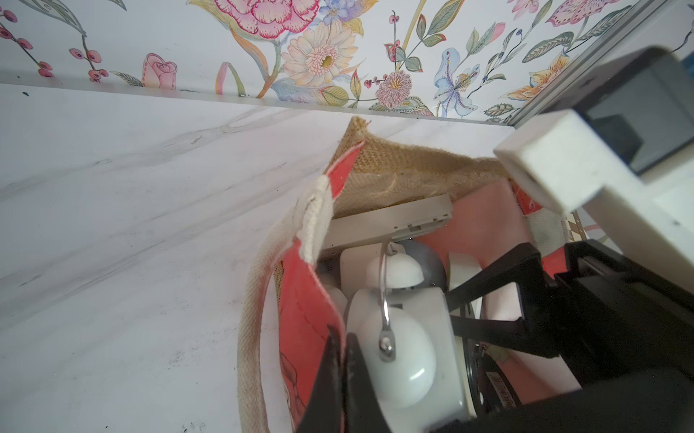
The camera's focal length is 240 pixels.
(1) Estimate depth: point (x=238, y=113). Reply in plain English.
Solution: Approximately 41.5 cm.
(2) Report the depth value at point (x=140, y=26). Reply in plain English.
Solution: Roughly 33.7 cm.
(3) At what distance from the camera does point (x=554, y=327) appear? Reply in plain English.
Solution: Looks like 14.7 cm.
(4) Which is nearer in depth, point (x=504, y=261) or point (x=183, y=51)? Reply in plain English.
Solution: Point (x=504, y=261) is in front.
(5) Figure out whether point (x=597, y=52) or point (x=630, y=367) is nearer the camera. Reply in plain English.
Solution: point (x=630, y=367)
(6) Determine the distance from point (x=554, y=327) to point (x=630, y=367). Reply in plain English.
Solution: I'd say 5.4 cm.
